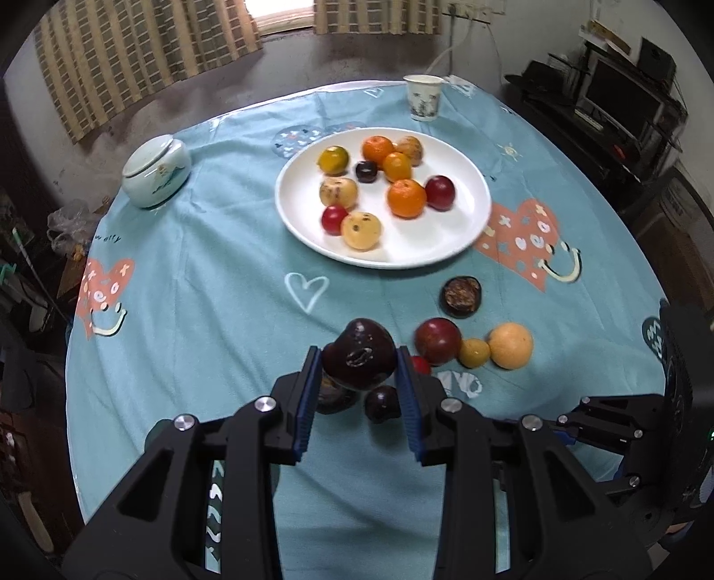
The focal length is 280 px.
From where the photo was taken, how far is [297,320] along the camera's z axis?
25.1cm

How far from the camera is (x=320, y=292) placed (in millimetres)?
264

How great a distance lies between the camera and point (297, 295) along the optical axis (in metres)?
0.260

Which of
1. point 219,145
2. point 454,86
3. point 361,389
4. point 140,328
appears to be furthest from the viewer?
point 454,86

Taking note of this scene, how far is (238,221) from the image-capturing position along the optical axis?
0.322 metres

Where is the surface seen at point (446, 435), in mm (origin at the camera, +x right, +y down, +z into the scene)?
(26, 45, 69)

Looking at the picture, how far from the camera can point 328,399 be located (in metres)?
0.197

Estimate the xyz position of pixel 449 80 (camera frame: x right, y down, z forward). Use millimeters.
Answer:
(239, -522, 536)

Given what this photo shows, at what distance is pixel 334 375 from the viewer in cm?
11.3

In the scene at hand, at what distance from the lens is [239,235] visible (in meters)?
0.305

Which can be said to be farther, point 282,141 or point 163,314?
point 282,141

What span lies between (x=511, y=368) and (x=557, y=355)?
0.069 metres

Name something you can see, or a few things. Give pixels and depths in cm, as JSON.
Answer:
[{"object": "plate", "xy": [464, 241], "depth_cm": 25.1}, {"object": "dark chestnut", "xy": [359, 359], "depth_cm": 10.7}]

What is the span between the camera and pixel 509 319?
0.791 ft

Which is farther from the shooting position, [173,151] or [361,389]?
[173,151]

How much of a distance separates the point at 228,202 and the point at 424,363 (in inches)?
12.65

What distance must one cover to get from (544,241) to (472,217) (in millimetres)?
106

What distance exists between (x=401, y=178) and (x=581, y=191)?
31.1cm
